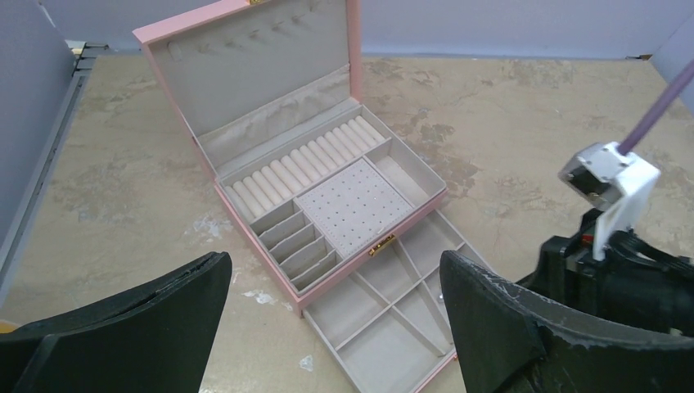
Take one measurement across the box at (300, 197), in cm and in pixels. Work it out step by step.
Physical size ≈ 23.3 cm
Edges: (239, 229), (405, 144)
Apparent size = √((405 − 239)² + (229 − 144)²) = 186 px
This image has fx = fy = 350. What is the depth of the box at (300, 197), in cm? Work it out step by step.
Distance from the camera = focal length × physical size ÷ apparent size = 350 × 23.3 ÷ 186 = 43.8 cm
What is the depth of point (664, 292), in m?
0.22
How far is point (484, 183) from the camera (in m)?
0.54
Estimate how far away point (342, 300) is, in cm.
42.5
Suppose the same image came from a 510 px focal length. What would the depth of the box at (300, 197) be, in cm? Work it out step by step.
Distance from the camera = focal length × physical size ÷ apparent size = 510 × 23.3 ÷ 186 = 63.9 cm
